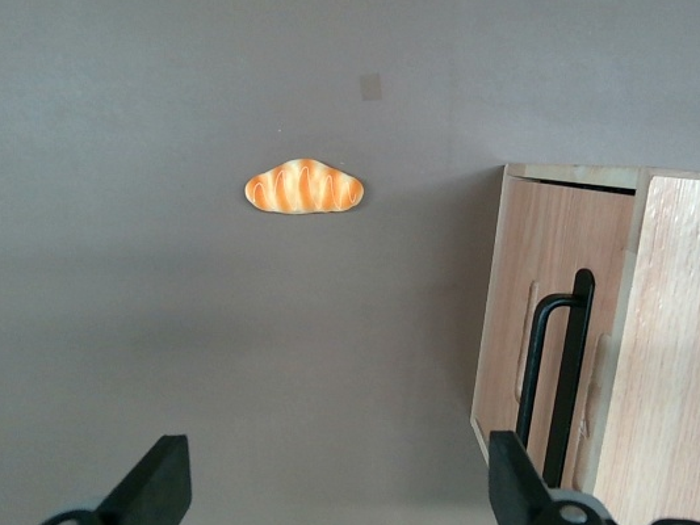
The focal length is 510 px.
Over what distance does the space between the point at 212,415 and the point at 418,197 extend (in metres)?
0.390

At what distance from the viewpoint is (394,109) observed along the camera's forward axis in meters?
0.595

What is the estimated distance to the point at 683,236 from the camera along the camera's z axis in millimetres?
288

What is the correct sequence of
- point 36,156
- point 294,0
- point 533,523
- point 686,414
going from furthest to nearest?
1. point 36,156
2. point 294,0
3. point 686,414
4. point 533,523

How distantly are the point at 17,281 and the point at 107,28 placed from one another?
328 millimetres

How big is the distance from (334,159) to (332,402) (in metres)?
0.312

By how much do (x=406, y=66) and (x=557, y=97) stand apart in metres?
0.182

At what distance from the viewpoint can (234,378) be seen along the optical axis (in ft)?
2.191

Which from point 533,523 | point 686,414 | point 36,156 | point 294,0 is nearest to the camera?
point 533,523

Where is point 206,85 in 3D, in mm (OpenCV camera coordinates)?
(-166, -206, 597)

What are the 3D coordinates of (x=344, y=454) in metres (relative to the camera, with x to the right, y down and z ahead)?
(-0.006, 0.257, 0.685)

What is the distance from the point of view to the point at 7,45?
59.6cm

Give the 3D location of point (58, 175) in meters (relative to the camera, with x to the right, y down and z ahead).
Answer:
(-0.349, -0.105, 0.624)

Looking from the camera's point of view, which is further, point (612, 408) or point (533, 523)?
point (612, 408)

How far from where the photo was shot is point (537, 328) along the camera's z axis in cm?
36.8

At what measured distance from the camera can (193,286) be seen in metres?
0.646

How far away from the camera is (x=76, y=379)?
67.5 centimetres

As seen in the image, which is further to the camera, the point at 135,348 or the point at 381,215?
the point at 135,348

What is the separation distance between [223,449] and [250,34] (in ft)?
1.718

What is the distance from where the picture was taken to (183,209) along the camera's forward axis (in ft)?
2.056

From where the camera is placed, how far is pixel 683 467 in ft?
1.039

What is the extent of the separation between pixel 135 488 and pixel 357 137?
527mm

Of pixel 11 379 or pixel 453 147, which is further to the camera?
pixel 11 379
